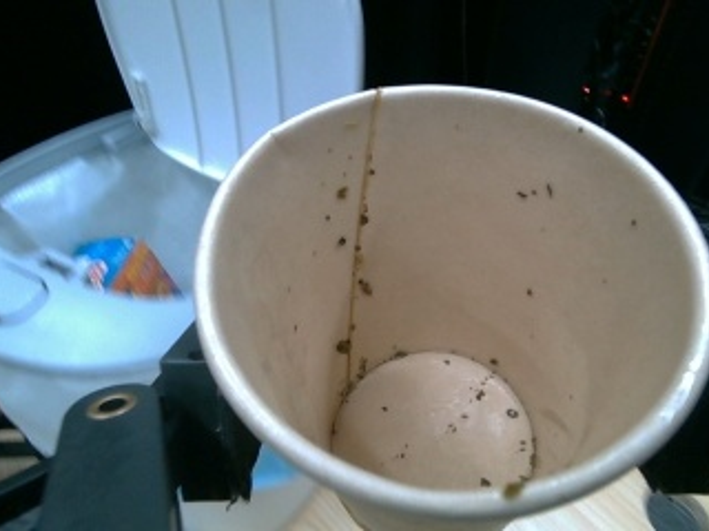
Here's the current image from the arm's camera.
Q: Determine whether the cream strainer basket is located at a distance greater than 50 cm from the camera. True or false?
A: No cream strainer basket visible.
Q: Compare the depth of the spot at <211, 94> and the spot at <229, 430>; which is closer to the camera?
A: spot at <229, 430>
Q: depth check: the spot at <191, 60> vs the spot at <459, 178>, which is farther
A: spot at <191, 60>
